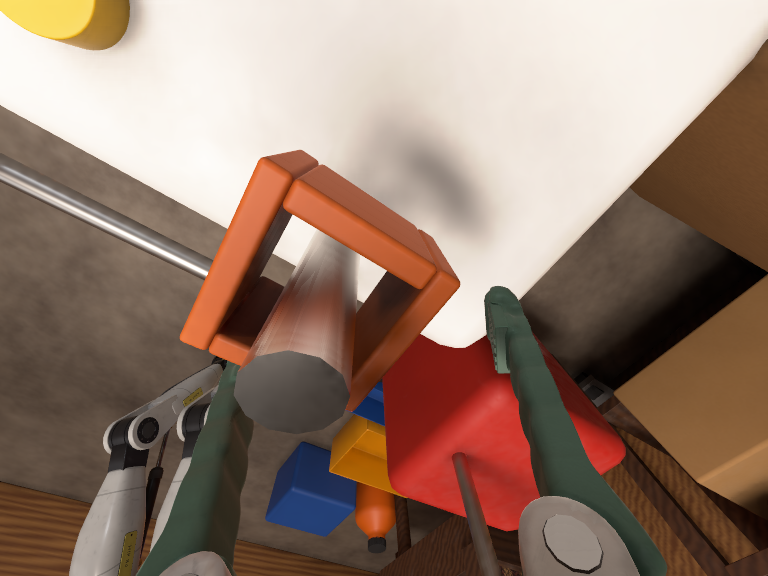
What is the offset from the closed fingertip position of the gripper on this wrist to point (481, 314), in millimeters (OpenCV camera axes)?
(98, 0, 113)

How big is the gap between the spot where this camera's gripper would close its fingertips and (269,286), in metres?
0.07

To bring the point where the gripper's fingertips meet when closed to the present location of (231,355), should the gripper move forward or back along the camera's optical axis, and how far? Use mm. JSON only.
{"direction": "back", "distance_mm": 70}

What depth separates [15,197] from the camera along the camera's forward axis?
1.01m

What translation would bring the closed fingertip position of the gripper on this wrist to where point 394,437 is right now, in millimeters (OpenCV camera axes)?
(36, 420, 717)

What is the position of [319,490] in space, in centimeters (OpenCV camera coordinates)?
(-31.4, 98.6, 145.7)

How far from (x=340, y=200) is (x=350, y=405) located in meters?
0.08

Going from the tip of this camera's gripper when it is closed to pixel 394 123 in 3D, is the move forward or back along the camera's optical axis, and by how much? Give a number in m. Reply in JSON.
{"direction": "forward", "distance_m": 0.036}

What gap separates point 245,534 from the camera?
2.03m

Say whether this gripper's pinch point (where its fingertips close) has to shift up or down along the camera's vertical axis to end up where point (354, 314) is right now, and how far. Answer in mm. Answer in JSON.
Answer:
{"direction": "up", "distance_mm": 17}

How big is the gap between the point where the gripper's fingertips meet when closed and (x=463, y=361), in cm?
67.4

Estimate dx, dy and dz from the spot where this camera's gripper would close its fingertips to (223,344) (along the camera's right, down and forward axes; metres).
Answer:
(-0.051, -0.007, -0.072)

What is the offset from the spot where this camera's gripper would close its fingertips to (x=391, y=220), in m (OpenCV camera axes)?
(0.007, -0.051, -0.063)

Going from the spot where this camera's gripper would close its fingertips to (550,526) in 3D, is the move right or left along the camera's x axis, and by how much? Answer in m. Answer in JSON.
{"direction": "right", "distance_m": 0.037}

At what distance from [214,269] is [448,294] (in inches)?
2.88

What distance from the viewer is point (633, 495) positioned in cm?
131.6

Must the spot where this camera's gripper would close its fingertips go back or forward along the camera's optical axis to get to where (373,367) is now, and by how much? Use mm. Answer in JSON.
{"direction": "back", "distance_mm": 64}

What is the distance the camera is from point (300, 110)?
205mm

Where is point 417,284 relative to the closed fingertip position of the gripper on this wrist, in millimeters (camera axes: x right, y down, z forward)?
(15, -27, -79)

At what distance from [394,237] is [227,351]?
7.0cm
